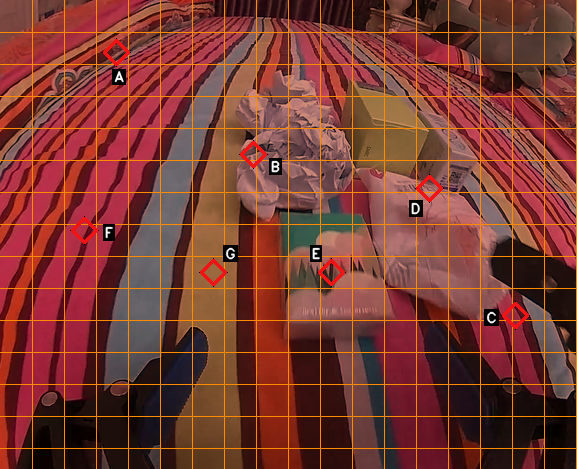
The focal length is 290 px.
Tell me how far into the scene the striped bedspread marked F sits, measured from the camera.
0.158 metres

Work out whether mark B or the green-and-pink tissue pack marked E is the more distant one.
Mark B

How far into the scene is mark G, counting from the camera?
0.149 metres

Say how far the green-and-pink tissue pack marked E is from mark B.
0.085 metres

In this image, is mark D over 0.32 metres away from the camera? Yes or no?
No

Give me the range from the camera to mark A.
0.446 metres

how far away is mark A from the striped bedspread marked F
0.553 metres

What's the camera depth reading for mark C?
0.145 metres

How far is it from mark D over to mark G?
0.140 metres

